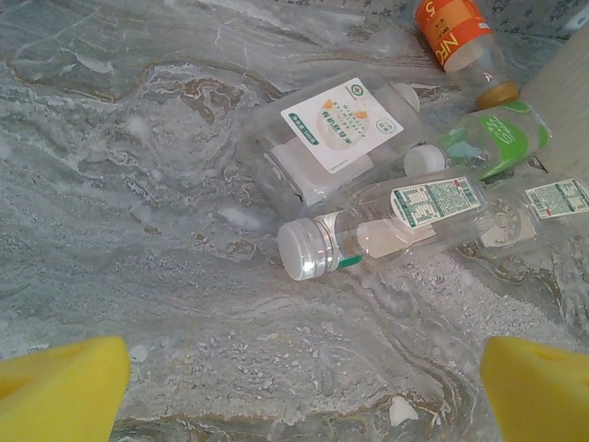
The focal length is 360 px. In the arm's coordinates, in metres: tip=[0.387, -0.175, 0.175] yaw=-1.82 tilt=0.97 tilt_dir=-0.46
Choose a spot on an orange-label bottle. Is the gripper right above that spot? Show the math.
Orange-label bottle: pixel (451, 23)
Going straight down, the gripper lands at: (233, 390)
Offset right in the picture ≈ 0.196 m
Offset up in the picture ≈ 0.361 m
Picture right, in the arm's axes = (cos(yaw), sin(yaw)) = (cos(-1.82), sin(-1.82)) = (-0.247, -0.969)
Picture up, in the arm's axes = (-sin(yaw), cos(yaw)) = (0.969, -0.247)
Move = offset right * picture right + offset up * picture up = 0.196 * (-0.247, -0.969) + 0.361 * (0.969, -0.247) = (0.301, -0.279) m
Goal = tip + move = (0.387, -0.175) + (0.301, -0.279) = (0.688, -0.454) m
Length of the move = sqrt(0.301^2 + (-0.279)^2) = 0.410 m
Lined up (within 0.02 m)? 0.410 >= 0.02, so no
